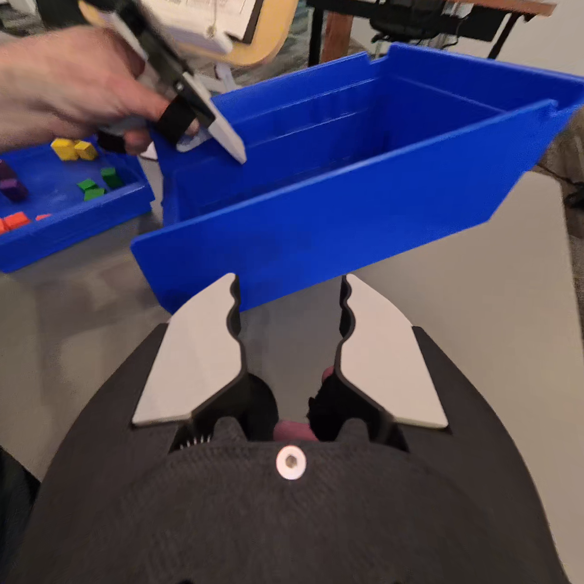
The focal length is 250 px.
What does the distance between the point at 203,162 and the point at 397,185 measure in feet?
0.757

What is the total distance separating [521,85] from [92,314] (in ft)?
1.443

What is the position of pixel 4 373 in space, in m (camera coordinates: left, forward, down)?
(0.281, 0.239, 0.079)

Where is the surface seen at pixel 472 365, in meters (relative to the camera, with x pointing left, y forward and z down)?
(-0.198, 0.269, 0.081)

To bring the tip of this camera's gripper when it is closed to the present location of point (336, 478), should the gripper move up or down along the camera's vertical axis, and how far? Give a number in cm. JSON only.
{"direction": "down", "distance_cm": 4.4}

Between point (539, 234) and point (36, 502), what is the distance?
578mm

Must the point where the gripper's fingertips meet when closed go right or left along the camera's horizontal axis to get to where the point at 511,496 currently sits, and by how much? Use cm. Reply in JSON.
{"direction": "right", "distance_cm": 4.4}

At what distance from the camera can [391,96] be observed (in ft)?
0.940

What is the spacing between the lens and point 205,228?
0.130 meters

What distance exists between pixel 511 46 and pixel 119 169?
462.4cm

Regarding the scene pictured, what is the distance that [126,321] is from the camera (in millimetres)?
275

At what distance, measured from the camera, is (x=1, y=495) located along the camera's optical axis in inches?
7.93

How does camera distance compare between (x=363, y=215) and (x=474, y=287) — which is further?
(x=474, y=287)

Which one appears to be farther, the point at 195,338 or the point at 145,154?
the point at 145,154

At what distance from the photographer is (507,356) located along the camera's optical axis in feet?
0.907

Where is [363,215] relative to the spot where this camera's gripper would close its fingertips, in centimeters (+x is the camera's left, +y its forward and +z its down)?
(-4.8, 1.8, -4.2)

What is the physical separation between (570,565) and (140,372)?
33.8 cm

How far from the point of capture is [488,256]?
0.358 m

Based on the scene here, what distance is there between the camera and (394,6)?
3.759 feet

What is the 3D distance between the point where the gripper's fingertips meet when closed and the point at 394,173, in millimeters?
86

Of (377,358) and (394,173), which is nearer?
(377,358)

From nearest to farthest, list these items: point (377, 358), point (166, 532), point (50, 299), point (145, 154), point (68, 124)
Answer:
point (166, 532) → point (377, 358) → point (68, 124) → point (50, 299) → point (145, 154)

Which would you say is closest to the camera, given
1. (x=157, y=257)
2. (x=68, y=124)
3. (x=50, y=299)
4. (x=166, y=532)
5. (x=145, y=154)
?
(x=166, y=532)

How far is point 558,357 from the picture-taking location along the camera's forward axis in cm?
27.9

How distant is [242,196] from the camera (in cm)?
32.1

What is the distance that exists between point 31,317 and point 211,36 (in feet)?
1.249

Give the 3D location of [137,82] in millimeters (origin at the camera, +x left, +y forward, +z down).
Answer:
(138, 220, -188)
